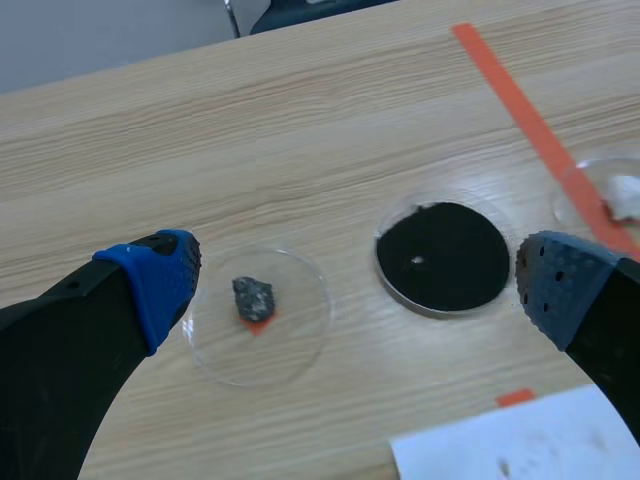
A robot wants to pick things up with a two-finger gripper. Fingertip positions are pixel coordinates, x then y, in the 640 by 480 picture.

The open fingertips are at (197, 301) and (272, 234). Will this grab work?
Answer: No

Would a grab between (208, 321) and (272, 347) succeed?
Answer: No

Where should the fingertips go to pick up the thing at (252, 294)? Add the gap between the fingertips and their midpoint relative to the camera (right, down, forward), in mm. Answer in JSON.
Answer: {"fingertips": [[225, 324], [288, 283]], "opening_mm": 47, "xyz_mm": [-42, 36, 250]}

